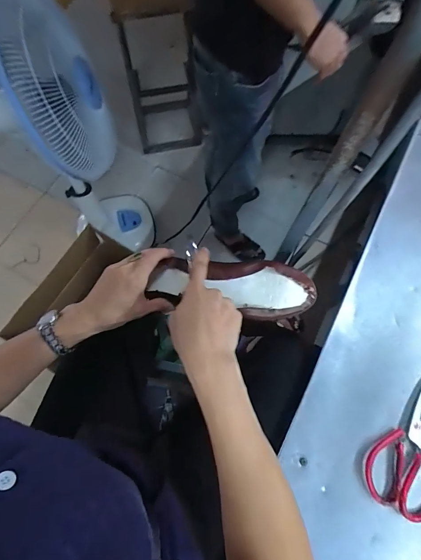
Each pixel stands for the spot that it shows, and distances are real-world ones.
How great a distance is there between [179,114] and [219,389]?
1763 mm

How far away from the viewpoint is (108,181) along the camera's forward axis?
1.510m

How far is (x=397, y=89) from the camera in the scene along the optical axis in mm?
348

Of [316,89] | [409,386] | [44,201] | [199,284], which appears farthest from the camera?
[44,201]

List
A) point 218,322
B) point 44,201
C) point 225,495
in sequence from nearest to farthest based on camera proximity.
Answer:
point 225,495 < point 218,322 < point 44,201

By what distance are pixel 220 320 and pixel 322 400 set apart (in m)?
0.297

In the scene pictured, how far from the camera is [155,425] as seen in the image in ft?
1.935

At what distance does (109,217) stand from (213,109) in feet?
2.679

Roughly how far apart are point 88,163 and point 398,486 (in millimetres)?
870

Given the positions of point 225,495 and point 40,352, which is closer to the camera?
point 225,495

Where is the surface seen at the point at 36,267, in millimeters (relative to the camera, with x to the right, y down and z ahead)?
(-810, -56, 1453)

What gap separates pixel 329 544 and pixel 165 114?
1.839m

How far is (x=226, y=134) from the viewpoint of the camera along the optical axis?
0.894 m

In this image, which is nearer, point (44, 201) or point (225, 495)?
point (225, 495)

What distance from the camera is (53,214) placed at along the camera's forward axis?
149.5 centimetres

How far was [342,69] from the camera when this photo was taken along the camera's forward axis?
121.6cm

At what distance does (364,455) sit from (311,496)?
101 mm

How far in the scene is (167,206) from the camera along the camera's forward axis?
161.4cm

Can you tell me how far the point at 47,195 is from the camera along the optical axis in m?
1.515

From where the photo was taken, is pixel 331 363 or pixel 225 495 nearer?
pixel 225 495

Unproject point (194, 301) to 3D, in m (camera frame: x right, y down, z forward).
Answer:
(-0.018, 0.024, 0.354)

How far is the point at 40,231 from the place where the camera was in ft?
4.931

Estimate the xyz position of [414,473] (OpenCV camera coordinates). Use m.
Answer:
(0.300, 0.286, 0.487)
